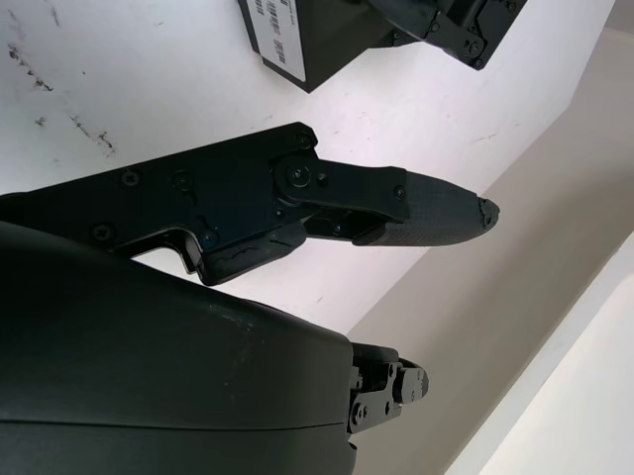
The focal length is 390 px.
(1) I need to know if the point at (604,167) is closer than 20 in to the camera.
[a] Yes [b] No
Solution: b
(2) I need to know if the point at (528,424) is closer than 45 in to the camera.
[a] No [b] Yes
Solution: b
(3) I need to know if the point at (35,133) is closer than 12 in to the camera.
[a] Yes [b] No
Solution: a
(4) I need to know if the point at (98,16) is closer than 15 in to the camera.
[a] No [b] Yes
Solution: b
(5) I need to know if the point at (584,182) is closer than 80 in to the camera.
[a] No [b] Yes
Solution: b
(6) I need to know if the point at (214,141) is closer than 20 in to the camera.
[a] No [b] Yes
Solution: b
